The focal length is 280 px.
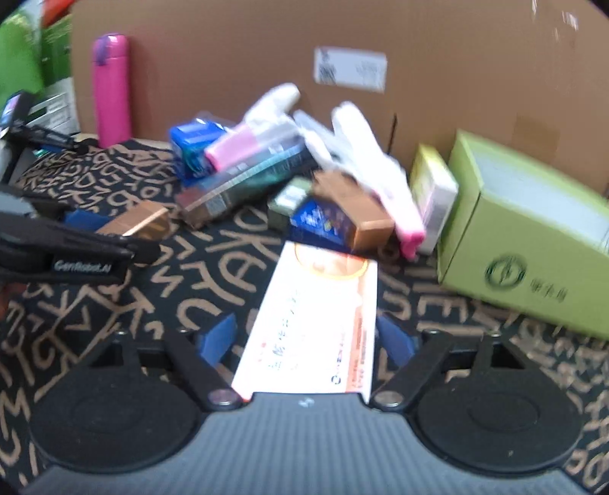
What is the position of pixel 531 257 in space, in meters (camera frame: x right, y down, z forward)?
(0.167, 0.004, 0.167)

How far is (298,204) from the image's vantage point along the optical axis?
0.243 metres

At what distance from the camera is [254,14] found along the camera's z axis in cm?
24.7

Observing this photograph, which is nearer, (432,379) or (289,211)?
(432,379)

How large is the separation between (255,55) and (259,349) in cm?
31.8

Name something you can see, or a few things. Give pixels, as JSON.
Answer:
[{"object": "white-and-orange box", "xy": [316, 316]}]

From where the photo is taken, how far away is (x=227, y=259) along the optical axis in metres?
0.212

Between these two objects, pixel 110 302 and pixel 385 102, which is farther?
pixel 385 102

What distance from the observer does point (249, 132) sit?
10.89 inches

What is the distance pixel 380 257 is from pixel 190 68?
1.129ft

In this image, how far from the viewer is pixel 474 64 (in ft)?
0.706

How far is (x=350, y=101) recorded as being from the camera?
287 millimetres

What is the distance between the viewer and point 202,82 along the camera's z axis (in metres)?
0.319

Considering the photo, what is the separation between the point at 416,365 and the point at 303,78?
1.034 feet

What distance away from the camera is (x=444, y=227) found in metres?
0.239

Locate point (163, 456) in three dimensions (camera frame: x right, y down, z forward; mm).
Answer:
(-26, 36, 37)

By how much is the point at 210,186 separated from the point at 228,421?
8.49 inches

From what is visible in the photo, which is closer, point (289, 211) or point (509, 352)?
point (509, 352)
